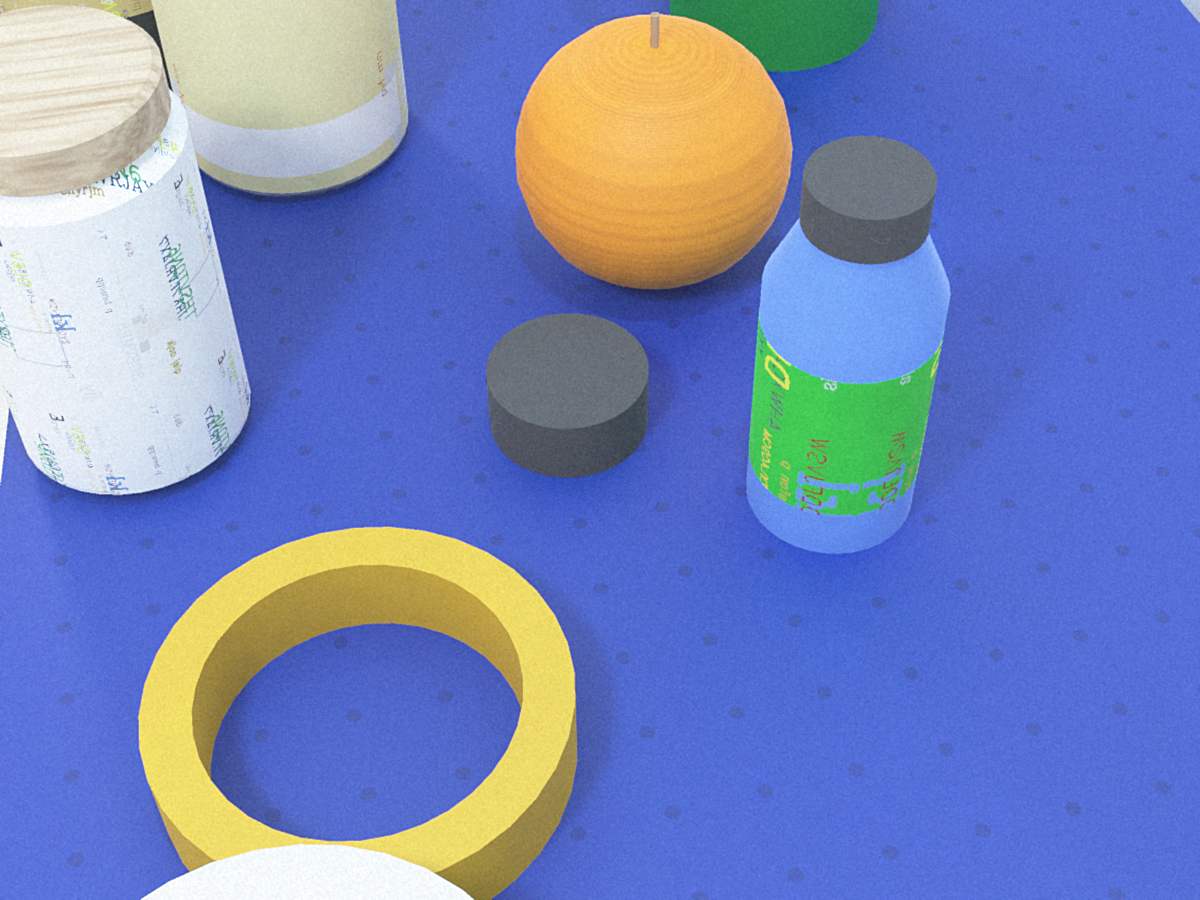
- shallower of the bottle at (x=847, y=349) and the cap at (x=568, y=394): the bottle
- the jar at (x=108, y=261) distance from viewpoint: 0.404 m
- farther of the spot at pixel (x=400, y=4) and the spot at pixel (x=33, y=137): the spot at pixel (x=400, y=4)
